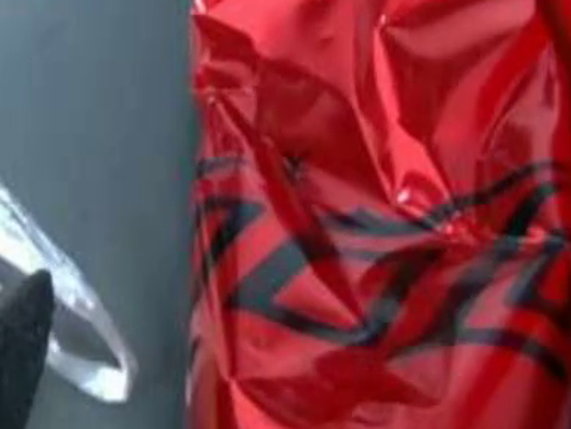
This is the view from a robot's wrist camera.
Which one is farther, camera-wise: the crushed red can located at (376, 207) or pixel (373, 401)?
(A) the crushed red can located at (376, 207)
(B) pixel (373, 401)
A
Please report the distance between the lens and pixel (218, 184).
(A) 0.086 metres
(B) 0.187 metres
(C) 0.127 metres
C
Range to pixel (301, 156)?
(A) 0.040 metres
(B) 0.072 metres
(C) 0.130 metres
C
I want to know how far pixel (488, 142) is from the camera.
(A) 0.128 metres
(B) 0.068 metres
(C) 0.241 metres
A
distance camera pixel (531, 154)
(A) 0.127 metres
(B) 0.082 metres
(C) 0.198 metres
A
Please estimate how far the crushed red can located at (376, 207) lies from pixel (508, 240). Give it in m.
0.022 metres.
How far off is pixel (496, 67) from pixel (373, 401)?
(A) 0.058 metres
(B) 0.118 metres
A
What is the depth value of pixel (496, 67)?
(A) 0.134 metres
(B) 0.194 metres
A
